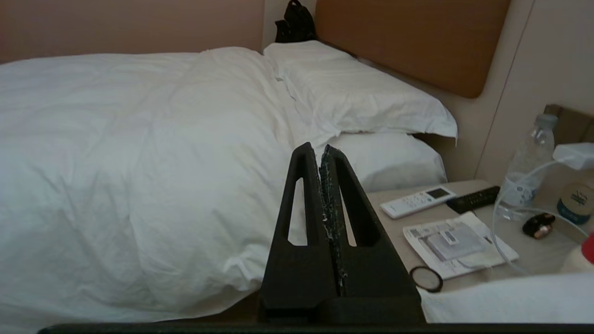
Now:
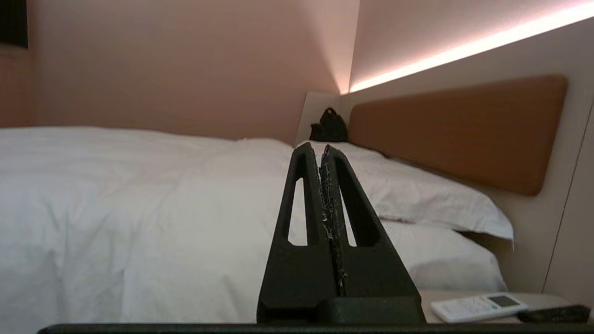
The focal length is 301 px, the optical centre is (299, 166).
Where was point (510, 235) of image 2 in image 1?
[454, 134]
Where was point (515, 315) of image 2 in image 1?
[444, 203]
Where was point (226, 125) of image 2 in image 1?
[184, 32]
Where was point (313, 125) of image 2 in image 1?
[277, 22]
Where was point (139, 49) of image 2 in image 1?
out of view
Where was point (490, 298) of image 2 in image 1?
[428, 192]
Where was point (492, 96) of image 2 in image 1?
out of view
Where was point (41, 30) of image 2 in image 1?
out of view
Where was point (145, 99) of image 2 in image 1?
[84, 12]
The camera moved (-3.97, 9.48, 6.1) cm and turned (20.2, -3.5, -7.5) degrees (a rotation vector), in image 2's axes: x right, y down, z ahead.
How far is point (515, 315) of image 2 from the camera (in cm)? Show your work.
Match in image 1: (444, 203)
Lens distortion: small
Without the rotation = (444, 203) rotated by (-20.2, 3.5, 7.5) degrees = (474, 349)
Parallax in x = 474 - 515 = -41 px
Pixels from centre = 474 - 299 = 175 px
Depth = (focal length * move right - pixels from centre * move ahead) / parallax = (301 * (-3.97) - 175 * 6.1) / (-41) = (-1194.97 - 1067.5) / (-41) = -2262.47 / (-41) = 55.2 cm
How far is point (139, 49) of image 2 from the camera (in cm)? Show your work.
Match in image 1: out of view, so can't triangulate
Estimated depth ≈ 258.9 cm
